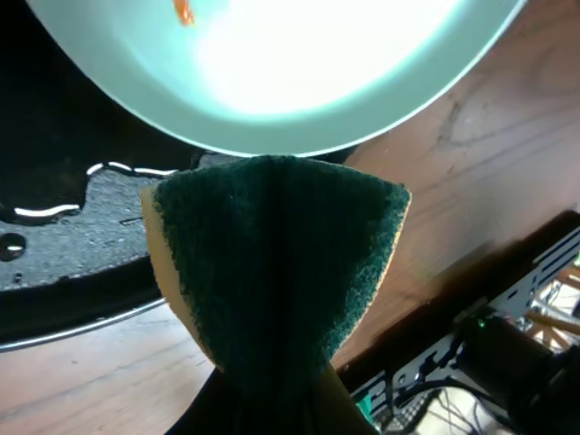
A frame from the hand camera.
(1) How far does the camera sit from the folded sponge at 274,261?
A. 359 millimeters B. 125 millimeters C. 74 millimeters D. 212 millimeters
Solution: C
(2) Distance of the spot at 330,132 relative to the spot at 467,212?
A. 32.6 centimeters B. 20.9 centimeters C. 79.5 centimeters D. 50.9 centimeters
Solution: B
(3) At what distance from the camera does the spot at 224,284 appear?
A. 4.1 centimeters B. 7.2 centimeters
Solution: B
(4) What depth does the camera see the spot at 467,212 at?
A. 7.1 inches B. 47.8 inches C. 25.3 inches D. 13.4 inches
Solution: D
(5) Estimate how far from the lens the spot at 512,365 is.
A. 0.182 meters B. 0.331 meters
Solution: B
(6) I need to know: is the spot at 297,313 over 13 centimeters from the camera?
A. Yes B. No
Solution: B
